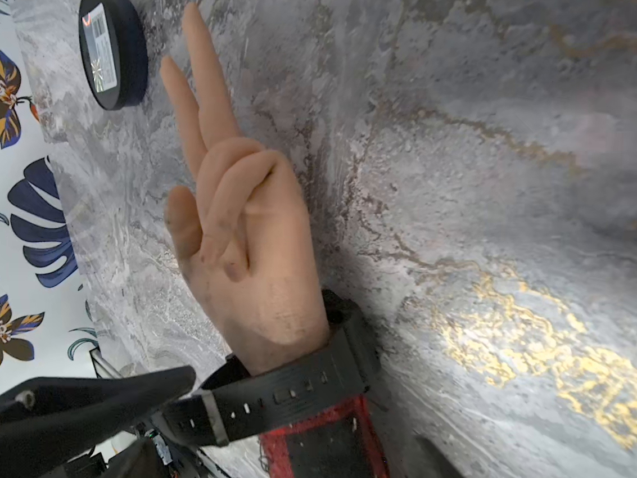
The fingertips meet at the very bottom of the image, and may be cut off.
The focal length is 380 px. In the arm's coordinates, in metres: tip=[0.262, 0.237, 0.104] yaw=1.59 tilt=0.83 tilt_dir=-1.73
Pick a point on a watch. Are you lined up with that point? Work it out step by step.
Watch: pixel (241, 405)
Spot straight below the gripper: (454, 323)
Gap right in the picture ≈ -0.057 m
Gap up in the picture ≈ -0.034 m
Picture right, in the arm's axes = (cos(yaw), sin(yaw)) = (cos(1.59), sin(1.59)) = (-0.019, 1.000)
Picture up, in the arm's axes = (-sin(yaw), cos(yaw)) = (-1.000, -0.019)
Move = gap right · picture right + gap up · picture up = -0.057 · (-0.019, 1.000) + (-0.034) · (-1.000, -0.019) = (0.035, -0.056) m
Target = tip + move = (0.262, 0.237) + (0.035, -0.056) = (0.297, 0.181) m
Length of the move = √(0.035² + (-0.056)²) = 0.066 m
Lined up (within 0.02 m)? 0.066 ≥ 0.02, so no
